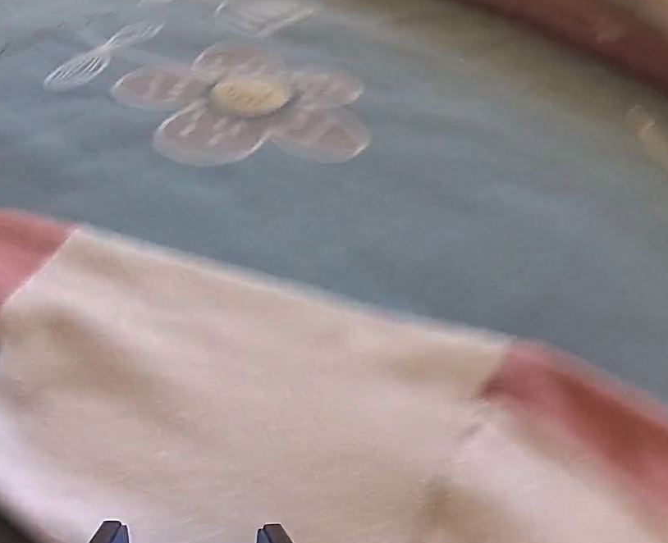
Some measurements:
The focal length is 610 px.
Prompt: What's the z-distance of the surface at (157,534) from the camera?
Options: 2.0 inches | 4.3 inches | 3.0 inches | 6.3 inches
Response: 6.3 inches

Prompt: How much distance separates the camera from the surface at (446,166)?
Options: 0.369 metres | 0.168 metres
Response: 0.369 metres

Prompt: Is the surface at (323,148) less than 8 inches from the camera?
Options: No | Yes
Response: No

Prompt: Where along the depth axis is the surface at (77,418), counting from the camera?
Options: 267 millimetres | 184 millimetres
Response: 184 millimetres

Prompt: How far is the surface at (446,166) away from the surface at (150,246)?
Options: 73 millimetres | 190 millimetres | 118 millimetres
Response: 190 millimetres

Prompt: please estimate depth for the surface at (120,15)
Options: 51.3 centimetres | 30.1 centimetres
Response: 51.3 centimetres

